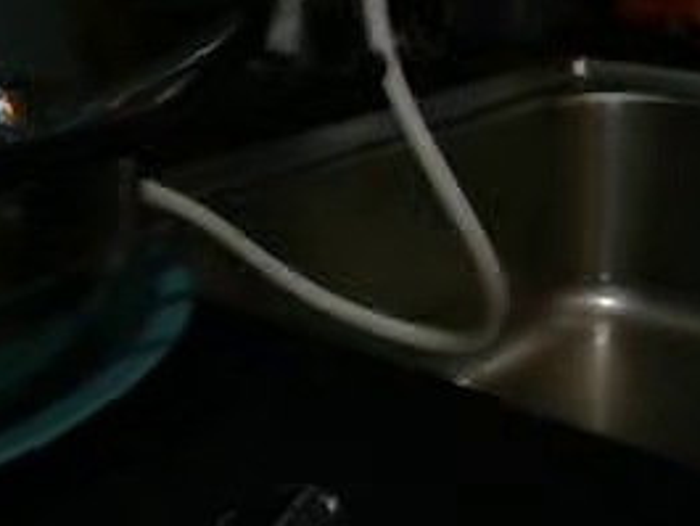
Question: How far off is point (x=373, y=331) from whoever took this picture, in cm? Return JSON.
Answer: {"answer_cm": 57.6}

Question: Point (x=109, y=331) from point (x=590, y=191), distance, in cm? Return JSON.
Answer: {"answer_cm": 54.9}

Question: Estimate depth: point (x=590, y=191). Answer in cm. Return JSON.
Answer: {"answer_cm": 80.1}

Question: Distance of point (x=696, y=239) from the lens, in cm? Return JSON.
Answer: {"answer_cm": 77.6}

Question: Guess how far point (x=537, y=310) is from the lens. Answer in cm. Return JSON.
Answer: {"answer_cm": 80.5}

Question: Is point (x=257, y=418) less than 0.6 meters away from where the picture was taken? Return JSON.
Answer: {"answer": true}

